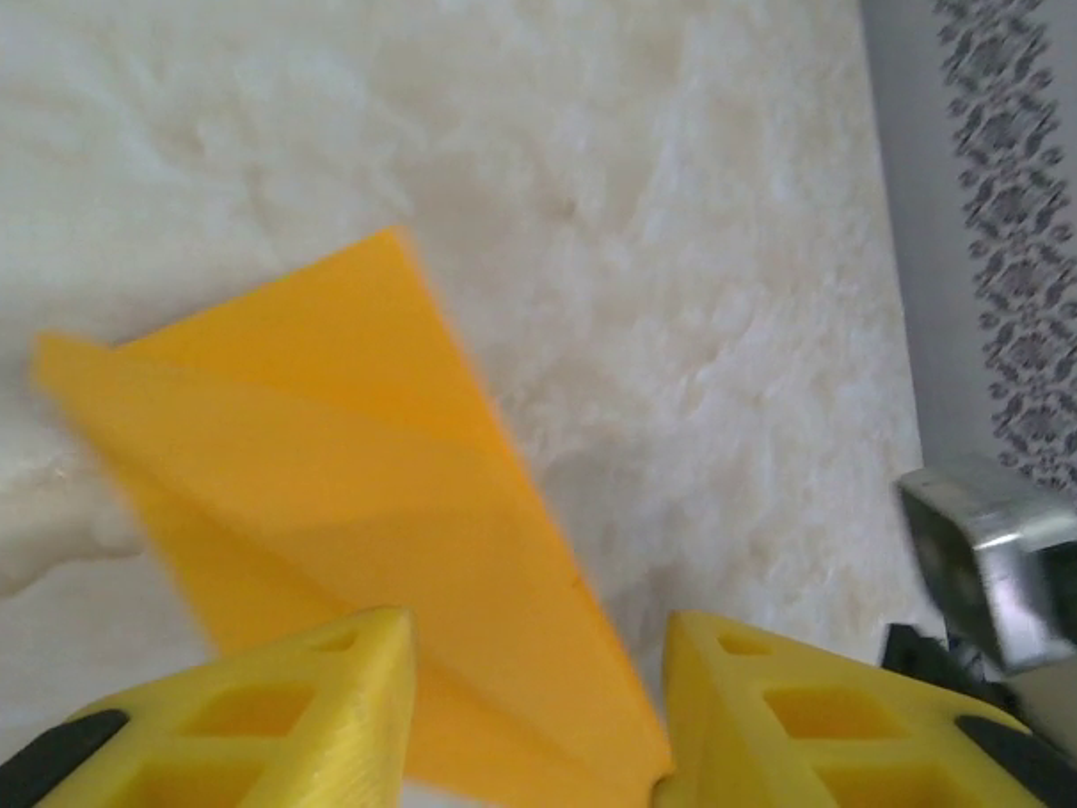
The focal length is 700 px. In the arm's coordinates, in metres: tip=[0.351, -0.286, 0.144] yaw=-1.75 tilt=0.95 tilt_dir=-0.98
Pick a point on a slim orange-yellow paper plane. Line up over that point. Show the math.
Slim orange-yellow paper plane: pixel (303, 443)
Where the gripper would land: (206, 569)
Gap right in the image ≈ 0.004 m
Gap up in the image ≈ 0.030 m
Image right, in the arm's axes = (cos(yaw), sin(yaw)) = (cos(-1.75), sin(-1.75)) = (-0.178, -0.984)
Image up, in the arm's axes = (-sin(yaw), cos(yaw)) = (0.984, -0.178)
Move = gap right · image right + gap up · image up = 0.004 · (-0.178, -0.984) + 0.030 · (0.984, -0.178) = (0.029, -0.009) m
Goal = tip + move = (0.351, -0.286) + (0.029, -0.009) = (0.380, -0.295) m
Length of the move = √(0.029² + (-0.009)²) = 0.030 m
Lined up before the move (within 0.02 m)? 0.030 ≥ 0.02, so no
